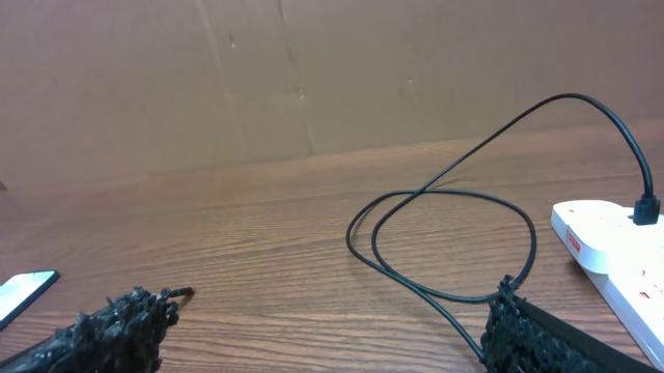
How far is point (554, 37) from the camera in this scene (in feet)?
1.618

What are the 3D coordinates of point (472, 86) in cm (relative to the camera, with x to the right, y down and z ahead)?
(23.4, -16.1, 54.7)

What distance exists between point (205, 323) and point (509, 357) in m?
0.316

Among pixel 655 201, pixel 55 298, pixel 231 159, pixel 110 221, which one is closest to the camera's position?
pixel 655 201

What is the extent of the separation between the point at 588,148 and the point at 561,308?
1.008 feet

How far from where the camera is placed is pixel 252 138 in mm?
665

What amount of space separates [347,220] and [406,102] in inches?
10.09

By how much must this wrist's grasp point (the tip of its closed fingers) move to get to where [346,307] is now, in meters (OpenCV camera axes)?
(0.016, 0.081, 0.223)

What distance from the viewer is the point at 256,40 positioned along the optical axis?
0.575m

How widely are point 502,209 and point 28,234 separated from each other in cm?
77.7

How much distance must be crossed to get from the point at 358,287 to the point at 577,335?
0.919 ft

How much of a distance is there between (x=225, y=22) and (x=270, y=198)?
1.021 ft

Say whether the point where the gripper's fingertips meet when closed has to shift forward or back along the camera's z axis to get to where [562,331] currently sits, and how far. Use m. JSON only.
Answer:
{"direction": "back", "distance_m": 0.026}

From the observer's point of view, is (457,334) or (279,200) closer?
(457,334)

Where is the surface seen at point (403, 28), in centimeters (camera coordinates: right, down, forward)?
(11.6, -24.6, 52.6)

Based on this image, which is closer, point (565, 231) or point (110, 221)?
point (565, 231)

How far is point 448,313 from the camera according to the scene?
0.279 metres

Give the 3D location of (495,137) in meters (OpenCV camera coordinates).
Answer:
(0.252, -0.073, 0.507)

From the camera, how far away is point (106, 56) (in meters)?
0.638

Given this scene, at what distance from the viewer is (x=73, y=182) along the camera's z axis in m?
0.810

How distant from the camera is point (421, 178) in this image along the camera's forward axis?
0.496 meters

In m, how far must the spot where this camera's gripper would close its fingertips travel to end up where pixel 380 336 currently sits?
0.216

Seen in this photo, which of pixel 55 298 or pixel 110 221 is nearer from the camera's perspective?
pixel 55 298

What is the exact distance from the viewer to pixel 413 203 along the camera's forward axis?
44.3 cm

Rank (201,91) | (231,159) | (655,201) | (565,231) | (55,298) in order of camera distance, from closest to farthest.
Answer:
1. (655,201)
2. (565,231)
3. (55,298)
4. (201,91)
5. (231,159)

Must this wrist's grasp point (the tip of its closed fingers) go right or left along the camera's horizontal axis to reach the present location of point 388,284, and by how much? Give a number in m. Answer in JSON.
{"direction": "right", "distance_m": 0.059}

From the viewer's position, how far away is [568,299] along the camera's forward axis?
0.911ft
